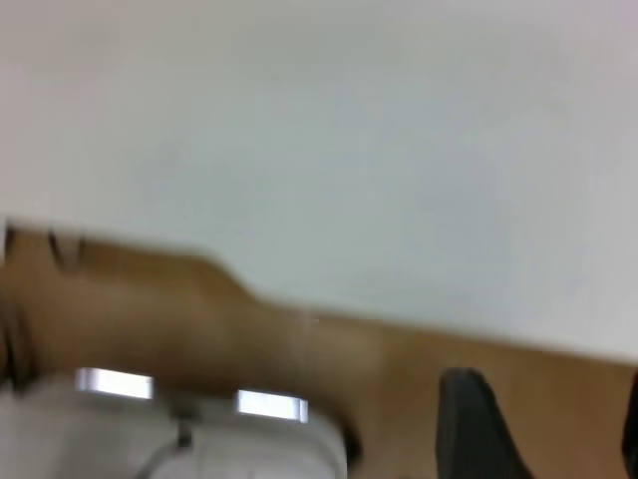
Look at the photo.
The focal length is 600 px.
How far does the surface at (328, 239) lie from the point of view of this shot?
Answer: approx. 43.5 centimeters
What's the camera depth reading for the surface at (572, 409)?
Answer: approx. 40.4 centimeters
What's the depth to the surface at (462, 204)?
Answer: approx. 43.2 centimeters
Estimate the camera's range to the surface at (198, 90).
Answer: approx. 44.8 centimeters
